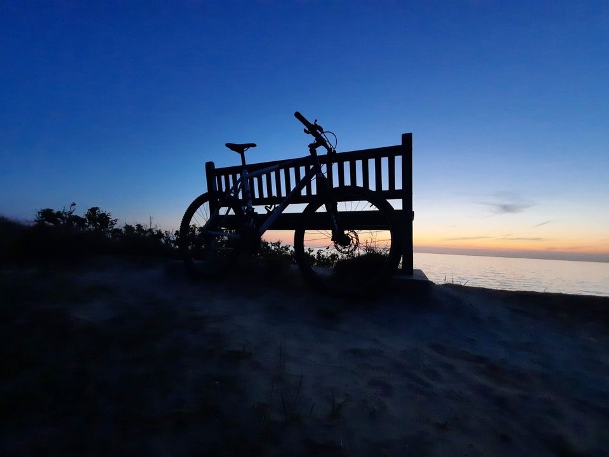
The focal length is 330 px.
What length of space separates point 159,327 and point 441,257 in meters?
6.50

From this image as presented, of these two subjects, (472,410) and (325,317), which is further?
(325,317)

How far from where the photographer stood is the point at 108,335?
7.18 ft

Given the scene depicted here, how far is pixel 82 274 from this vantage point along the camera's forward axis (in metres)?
4.07

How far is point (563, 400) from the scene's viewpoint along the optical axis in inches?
74.3

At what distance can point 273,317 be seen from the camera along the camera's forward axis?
2977 mm

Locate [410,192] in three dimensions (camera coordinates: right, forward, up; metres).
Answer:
(1.35, 4.16, 0.46)

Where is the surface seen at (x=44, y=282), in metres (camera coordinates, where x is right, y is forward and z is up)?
(-2.67, 3.35, -0.56)

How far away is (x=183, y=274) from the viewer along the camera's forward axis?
178 inches

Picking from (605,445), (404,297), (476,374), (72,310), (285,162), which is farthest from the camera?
(285,162)

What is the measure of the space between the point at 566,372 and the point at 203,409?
96.5 inches

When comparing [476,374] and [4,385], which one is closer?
[4,385]

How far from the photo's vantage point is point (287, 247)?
7156mm

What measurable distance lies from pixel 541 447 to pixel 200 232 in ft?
14.4

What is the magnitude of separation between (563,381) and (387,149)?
9.83 ft

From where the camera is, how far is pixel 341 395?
1.69 metres

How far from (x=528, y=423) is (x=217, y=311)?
2.31m

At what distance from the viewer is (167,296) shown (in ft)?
11.2

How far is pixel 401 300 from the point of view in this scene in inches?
145

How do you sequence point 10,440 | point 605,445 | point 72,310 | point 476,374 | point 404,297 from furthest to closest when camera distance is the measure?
1. point 404,297
2. point 72,310
3. point 476,374
4. point 605,445
5. point 10,440

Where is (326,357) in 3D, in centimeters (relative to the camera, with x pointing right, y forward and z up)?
(14, 215, -85)

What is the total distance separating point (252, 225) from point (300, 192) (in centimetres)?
76

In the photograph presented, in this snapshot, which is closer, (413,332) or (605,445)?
(605,445)
